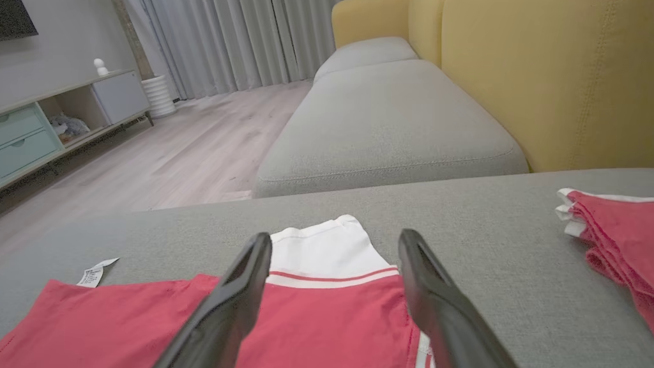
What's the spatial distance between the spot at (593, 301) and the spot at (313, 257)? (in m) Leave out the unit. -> 0.24
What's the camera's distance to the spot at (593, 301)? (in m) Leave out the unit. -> 0.23
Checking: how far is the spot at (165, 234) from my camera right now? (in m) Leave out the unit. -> 0.44
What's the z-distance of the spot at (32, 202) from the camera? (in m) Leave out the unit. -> 1.80
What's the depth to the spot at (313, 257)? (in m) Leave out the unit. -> 0.32
